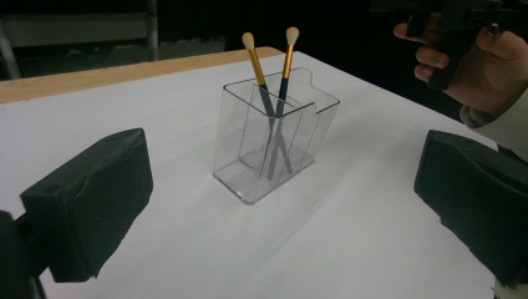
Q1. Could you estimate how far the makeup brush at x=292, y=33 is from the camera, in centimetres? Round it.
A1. Close to 28 cm.

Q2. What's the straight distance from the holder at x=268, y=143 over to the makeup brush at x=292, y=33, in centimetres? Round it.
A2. I'd say 13 cm.

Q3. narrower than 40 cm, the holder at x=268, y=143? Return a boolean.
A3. True

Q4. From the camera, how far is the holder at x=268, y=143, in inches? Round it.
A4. Estimated at 9 in.

